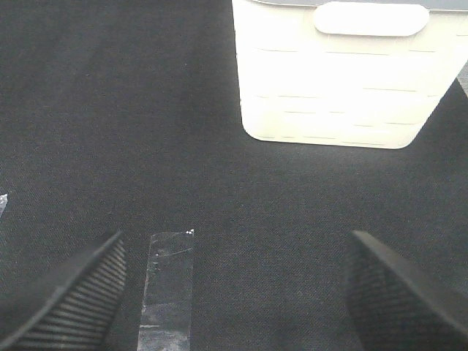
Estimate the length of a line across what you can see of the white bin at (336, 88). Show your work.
Actual size ≈ 19.9 cm
Edges: (238, 74), (458, 74)
Size in pixels = 458 - 238 = 220 px
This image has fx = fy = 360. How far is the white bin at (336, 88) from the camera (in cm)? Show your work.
Distance = focal length · actual size / size in pixels = 360 · 19.9 / 220 = 32.6 cm
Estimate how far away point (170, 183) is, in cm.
40.1
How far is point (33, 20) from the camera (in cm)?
57.4
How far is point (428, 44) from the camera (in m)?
0.304
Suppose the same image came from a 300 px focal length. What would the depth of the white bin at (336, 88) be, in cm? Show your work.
Distance = focal length · actual size / size in pixels = 300 · 19.9 / 220 = 27.1 cm
